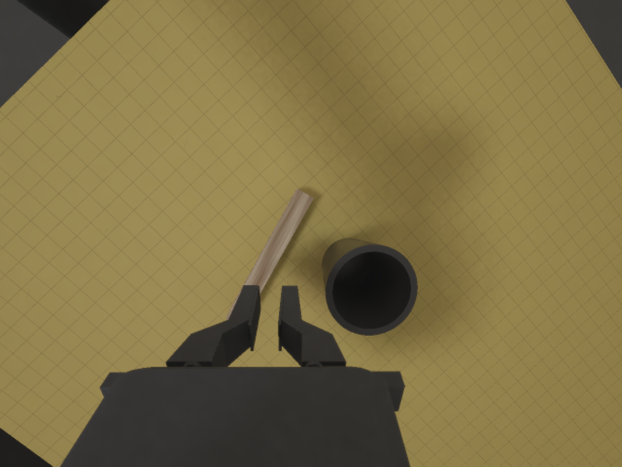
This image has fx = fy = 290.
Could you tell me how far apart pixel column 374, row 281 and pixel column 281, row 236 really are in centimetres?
7.6 centimeters
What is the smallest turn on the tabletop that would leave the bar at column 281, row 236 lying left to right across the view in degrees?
60 degrees
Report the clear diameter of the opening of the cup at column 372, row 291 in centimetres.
4.6 centimeters
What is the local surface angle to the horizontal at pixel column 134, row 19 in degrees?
0 degrees
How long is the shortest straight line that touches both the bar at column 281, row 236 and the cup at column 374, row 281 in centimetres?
2.8 centimeters
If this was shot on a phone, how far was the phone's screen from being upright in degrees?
81 degrees
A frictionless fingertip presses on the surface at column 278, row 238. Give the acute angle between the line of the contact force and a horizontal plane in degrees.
89 degrees
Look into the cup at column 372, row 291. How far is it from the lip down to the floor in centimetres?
6.1 centimeters
